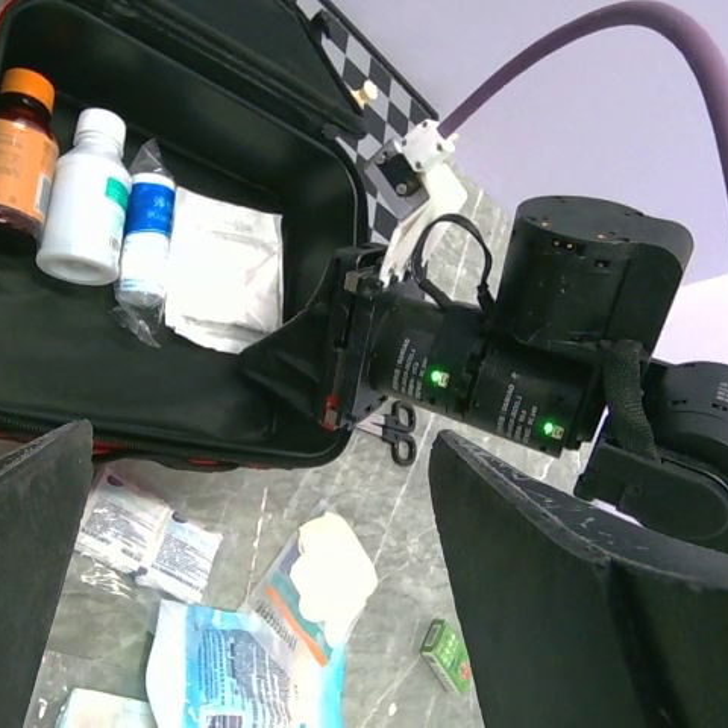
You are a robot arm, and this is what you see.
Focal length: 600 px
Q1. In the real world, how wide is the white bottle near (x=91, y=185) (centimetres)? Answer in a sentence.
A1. The physical width of the white bottle near (x=91, y=185) comes out to 4.1 cm.

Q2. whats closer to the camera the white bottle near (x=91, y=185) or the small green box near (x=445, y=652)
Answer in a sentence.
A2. Looking at the white bottle near (x=91, y=185) and the small green box near (x=445, y=652), what sits nearer the lens is the white bottle.

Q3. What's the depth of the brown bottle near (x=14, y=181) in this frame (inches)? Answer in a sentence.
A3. From the viewpoint of this photo, the brown bottle near (x=14, y=181) is 12.2 in away.

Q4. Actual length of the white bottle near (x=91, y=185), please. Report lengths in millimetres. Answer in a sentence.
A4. The maximum extent of the white bottle near (x=91, y=185) is roughly 107 mm.

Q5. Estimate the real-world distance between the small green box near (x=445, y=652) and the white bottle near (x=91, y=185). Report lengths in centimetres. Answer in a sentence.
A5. From the small green box near (x=445, y=652) to the white bottle near (x=91, y=185) it is 47.5 cm.

